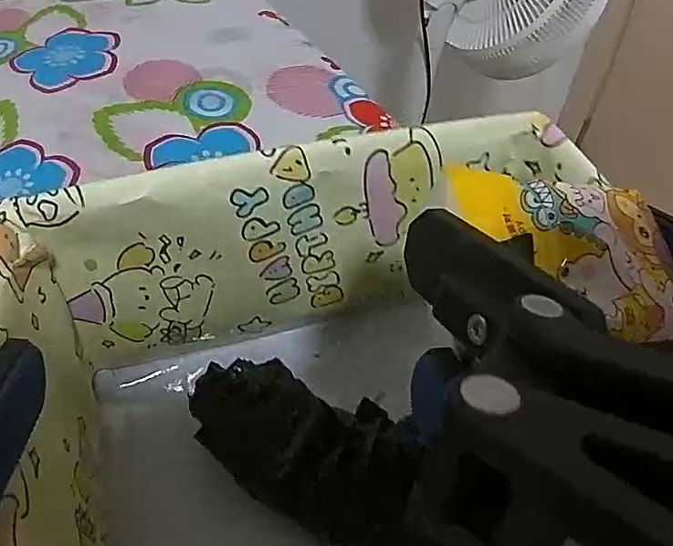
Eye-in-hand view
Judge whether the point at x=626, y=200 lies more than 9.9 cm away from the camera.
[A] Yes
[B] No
A

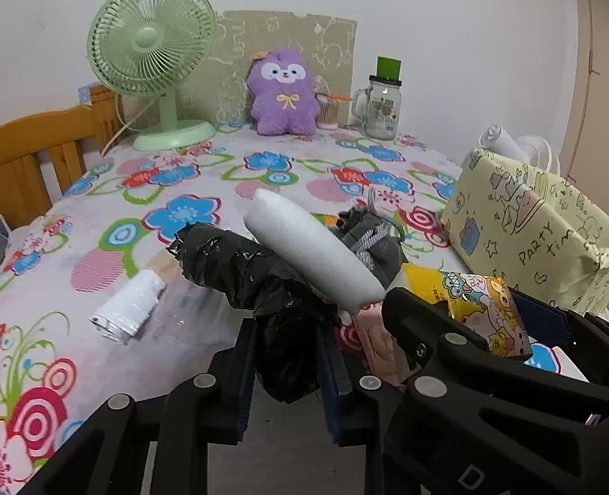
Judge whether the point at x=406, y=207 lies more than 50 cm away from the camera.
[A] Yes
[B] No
B

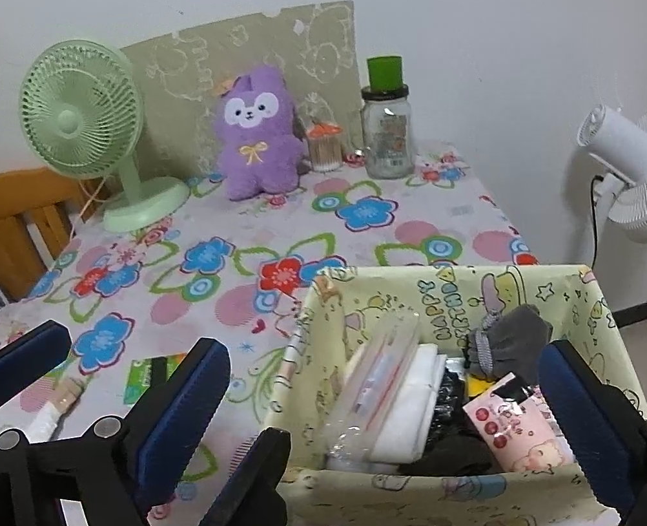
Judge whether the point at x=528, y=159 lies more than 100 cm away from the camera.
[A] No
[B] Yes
A

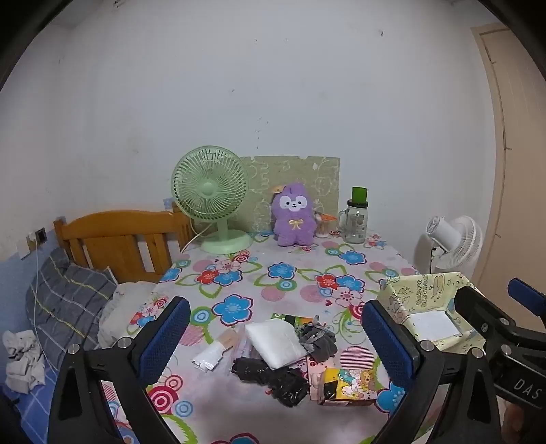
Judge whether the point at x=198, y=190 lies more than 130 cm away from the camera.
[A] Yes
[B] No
B

